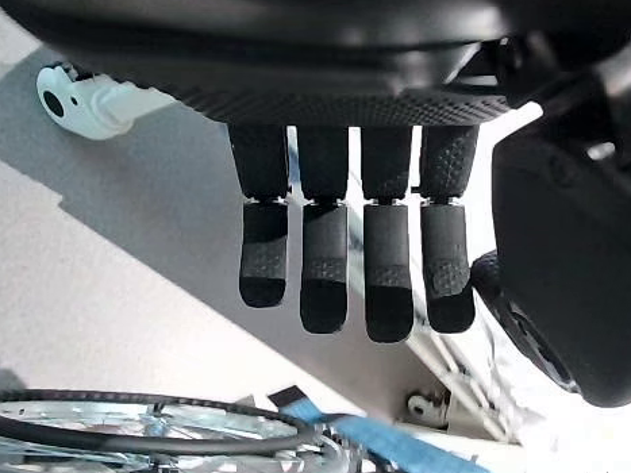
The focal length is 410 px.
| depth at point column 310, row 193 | 16 centimeters. |
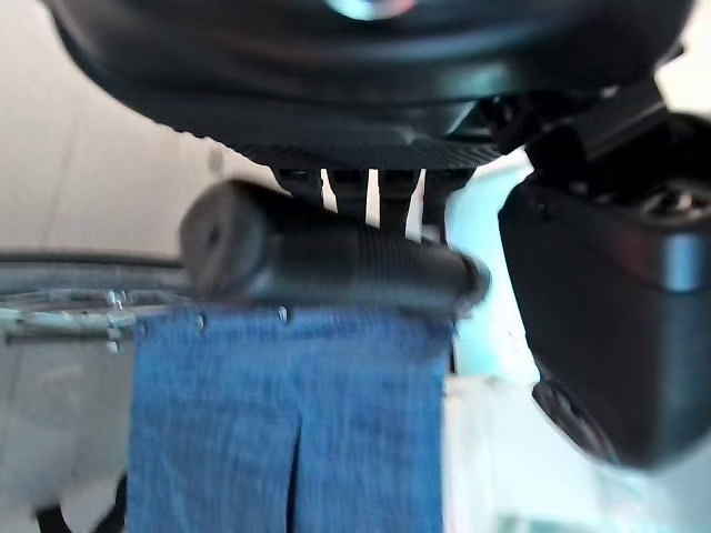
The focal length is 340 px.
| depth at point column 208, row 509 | 26 centimeters. |
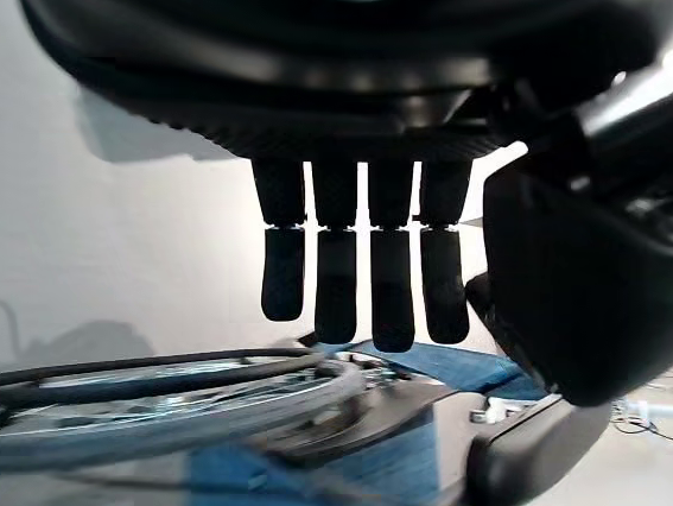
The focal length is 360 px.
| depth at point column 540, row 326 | 7 centimeters. |
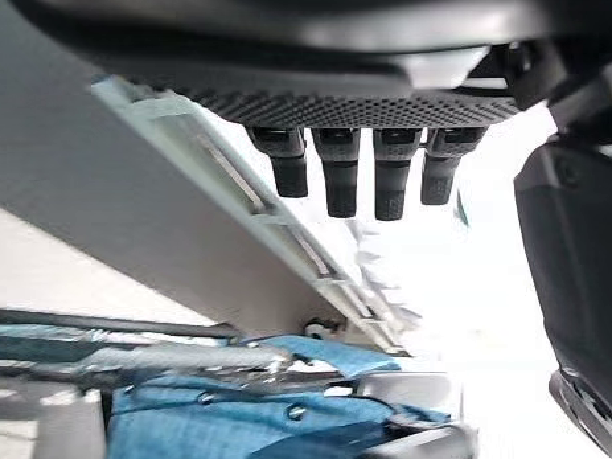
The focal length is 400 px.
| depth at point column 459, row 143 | 12 centimeters. |
